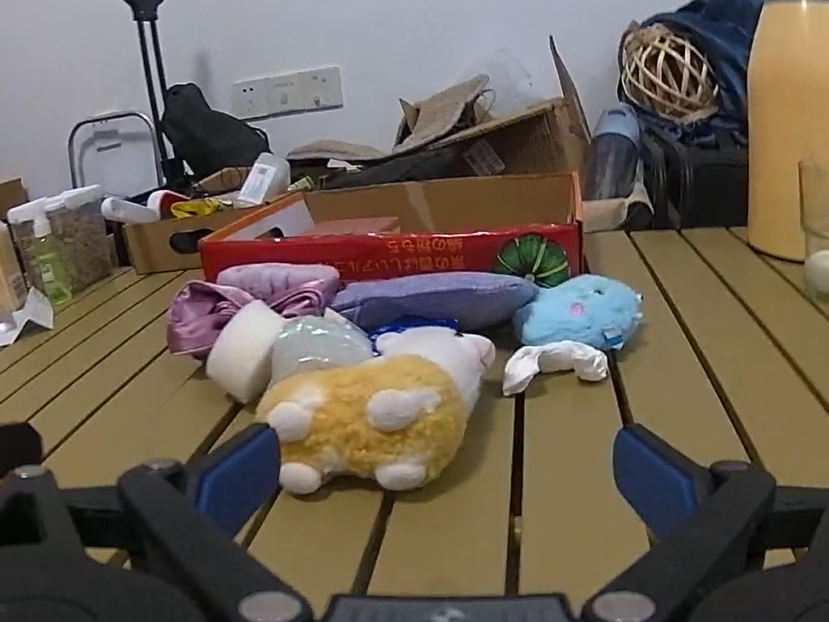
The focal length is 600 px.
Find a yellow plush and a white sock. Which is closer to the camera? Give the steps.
Yellow plush: at (368, 419), depth ≈ 25.7 cm
White sock: at (585, 363), depth ≈ 34.4 cm
Depths: 25.7 < 34.4
Closer: yellow plush
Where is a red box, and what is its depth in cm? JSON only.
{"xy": [392, 253], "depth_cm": 45.9}
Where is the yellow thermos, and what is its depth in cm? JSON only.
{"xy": [813, 103], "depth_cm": 44.6}
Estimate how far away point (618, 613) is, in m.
0.06
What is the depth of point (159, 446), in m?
0.32
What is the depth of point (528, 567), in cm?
21.7
